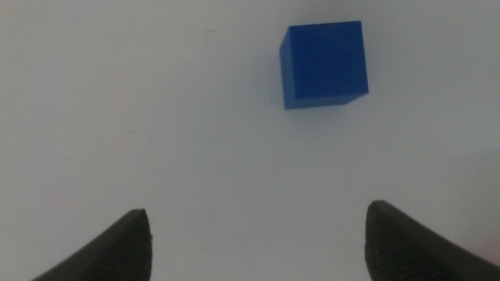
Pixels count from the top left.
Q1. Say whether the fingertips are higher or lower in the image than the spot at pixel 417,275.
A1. Higher

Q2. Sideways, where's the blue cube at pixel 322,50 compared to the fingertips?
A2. Right: 4.5 centimetres

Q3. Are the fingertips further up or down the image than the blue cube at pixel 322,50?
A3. Down

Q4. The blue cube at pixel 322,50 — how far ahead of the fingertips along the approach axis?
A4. 14.6 centimetres

